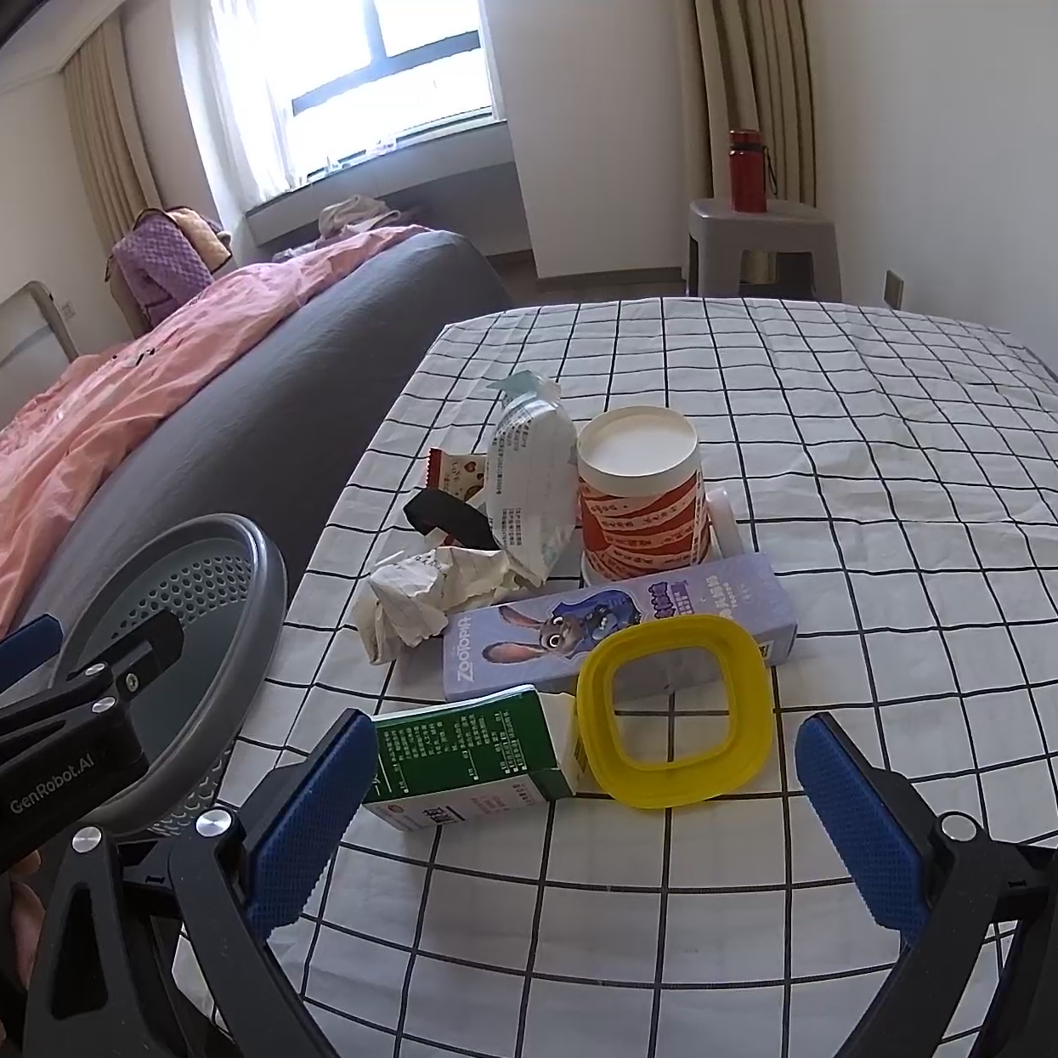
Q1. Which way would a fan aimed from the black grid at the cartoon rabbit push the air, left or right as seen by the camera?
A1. left

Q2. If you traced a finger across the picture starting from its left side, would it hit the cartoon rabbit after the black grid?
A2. no

